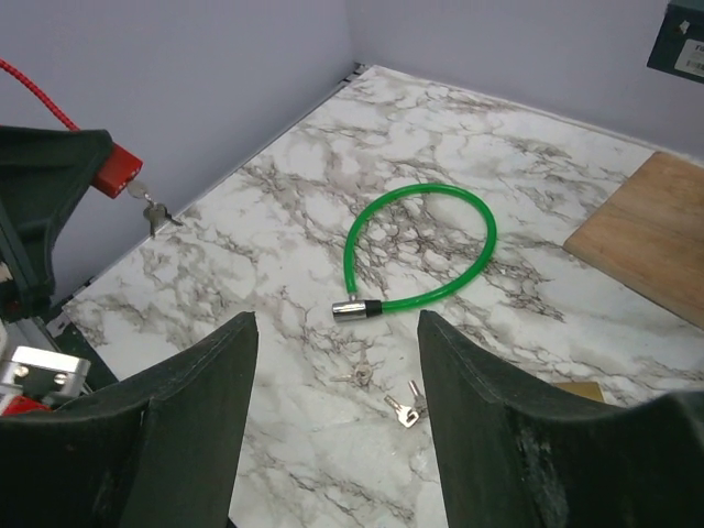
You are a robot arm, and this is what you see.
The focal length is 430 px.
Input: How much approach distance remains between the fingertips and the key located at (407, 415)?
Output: 0.088 meters.
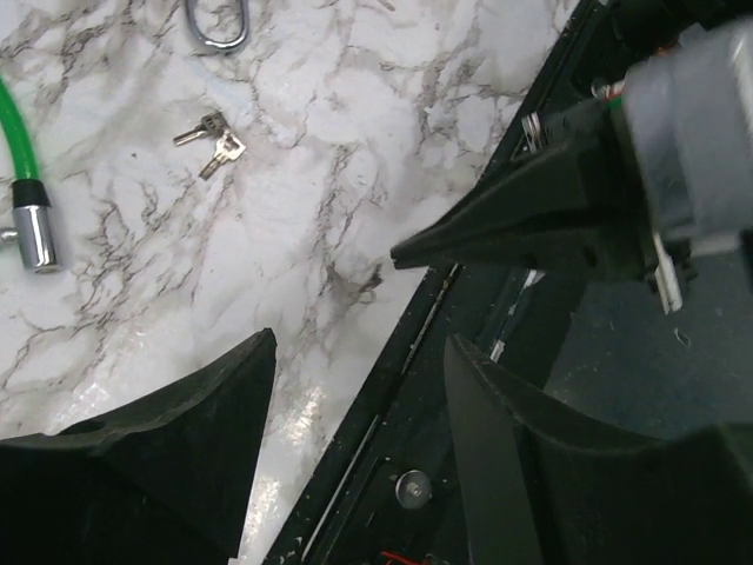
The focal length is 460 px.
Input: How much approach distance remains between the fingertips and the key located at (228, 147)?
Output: 0.222 meters.
